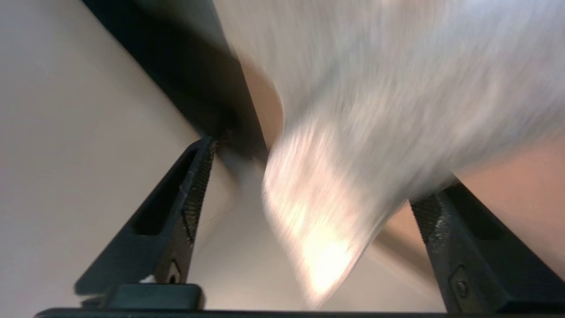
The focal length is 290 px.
### i need the depth for the surface at (317, 53)
30.1 cm.

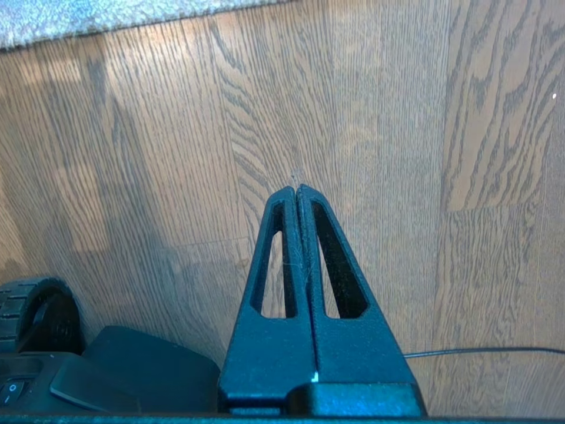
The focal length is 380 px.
### i need the depth for the surface at (145, 343)
50.1 cm.

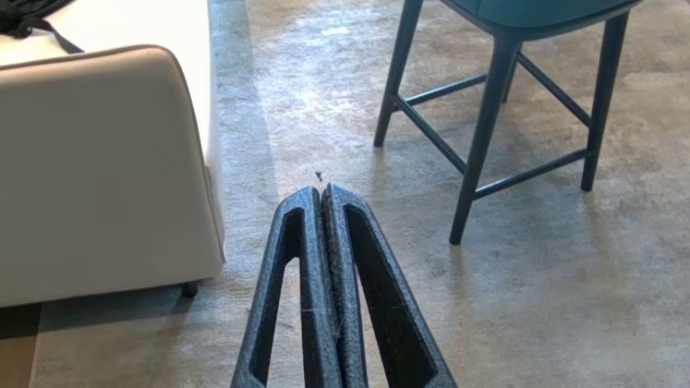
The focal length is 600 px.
### i need the depth for the surface at (459, 47)
191.0 cm.

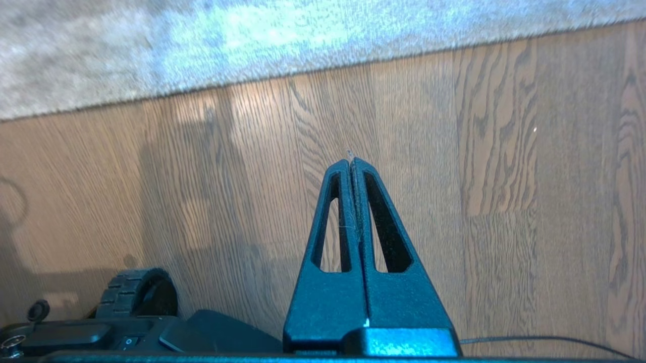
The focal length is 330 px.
### i need the depth for the surface at (569, 173)
52.4 cm.

